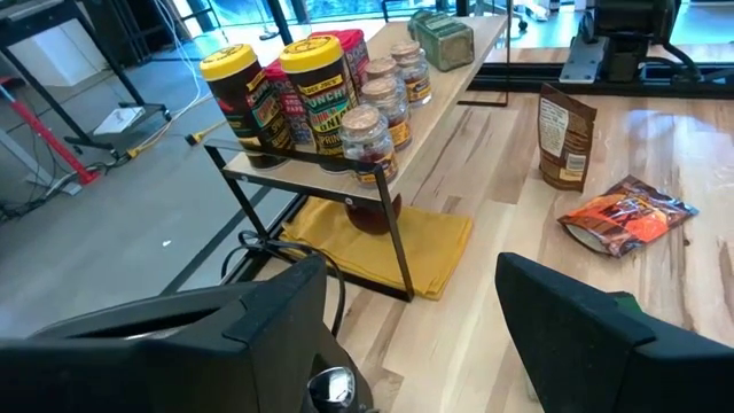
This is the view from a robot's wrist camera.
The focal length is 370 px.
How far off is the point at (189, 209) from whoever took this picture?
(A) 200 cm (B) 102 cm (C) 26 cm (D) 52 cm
(A)
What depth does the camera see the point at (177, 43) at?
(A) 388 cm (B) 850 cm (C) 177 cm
(A)
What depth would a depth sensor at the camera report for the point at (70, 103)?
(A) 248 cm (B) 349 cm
(B)
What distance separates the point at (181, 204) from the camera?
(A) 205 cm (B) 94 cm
(A)
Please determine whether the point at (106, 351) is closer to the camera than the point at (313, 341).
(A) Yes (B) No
(A)
